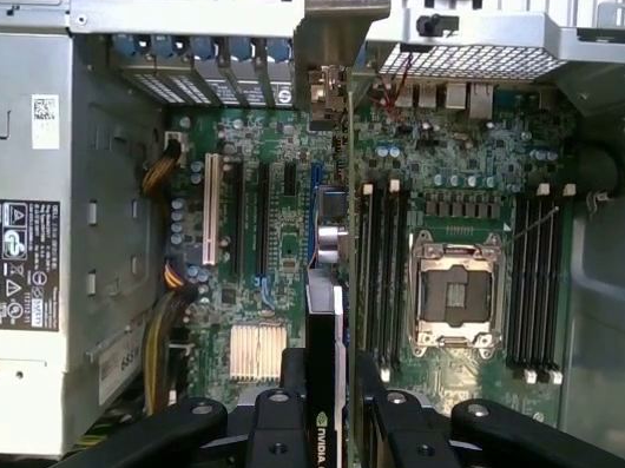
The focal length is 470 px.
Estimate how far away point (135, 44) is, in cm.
24.5
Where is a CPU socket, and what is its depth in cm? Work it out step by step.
Position in the image: (456, 277)
Opposite edges: (454, 346), (458, 244)
Span in the image = √((458 − 454)² + (346 − 244)²) = 102 px
True span ≈ 8.2 cm
Depth = focal length × true span / span in the image = 470 × 8.2 / 102 = 37.8 cm
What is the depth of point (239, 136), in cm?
36.5
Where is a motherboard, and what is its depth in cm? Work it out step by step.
Position in the image: (462, 234)
Opposite edges: (166, 237), (568, 257)
Span in the image = √((568 − 166)² + (257 − 237)²) = 402 px
True span ≈ 32.0 cm
Depth = focal length × true span / span in the image = 470 × 32.0 / 402 = 37.4 cm
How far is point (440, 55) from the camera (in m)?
0.265
